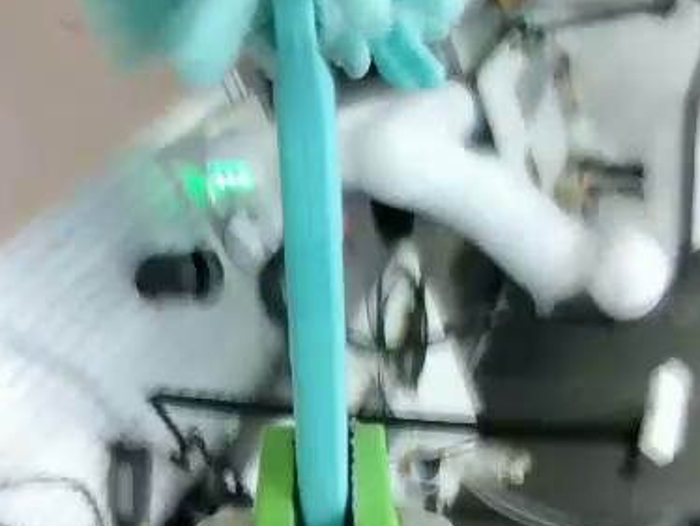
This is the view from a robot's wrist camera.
**Question:** the depth at point x=646, y=45?
**Answer:** 3098 mm

**Question:** I'd like to know the distance between point x=92, y=40 and point x=577, y=341.
**Answer:** 3283 mm

**Question:** Find the real distance, not the image one, between point x=547, y=321 and point x=646, y=45.
**Answer:** 1596 mm

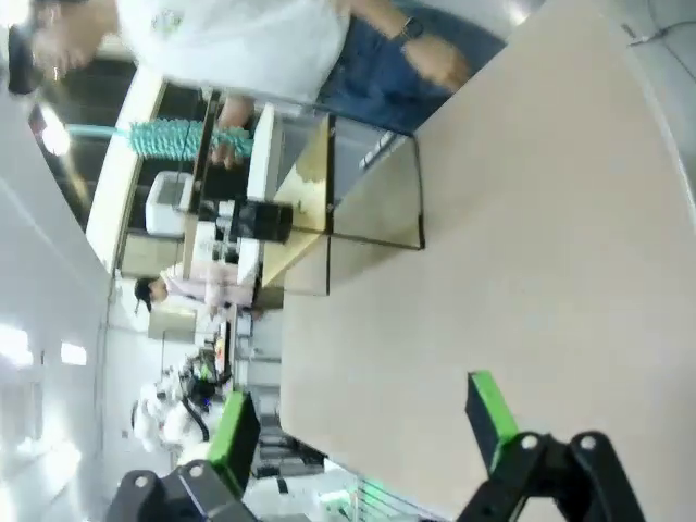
**Question:** the depth at point x=94, y=208?
**Answer:** 3896 mm

**Question:** I'd like to know the distance between point x=457, y=390 and point x=594, y=301.
**Answer:** 226 mm

**Question:** Find the real distance, not the image one, between point x=494, y=241 and point x=311, y=173.
**Answer:** 275 mm

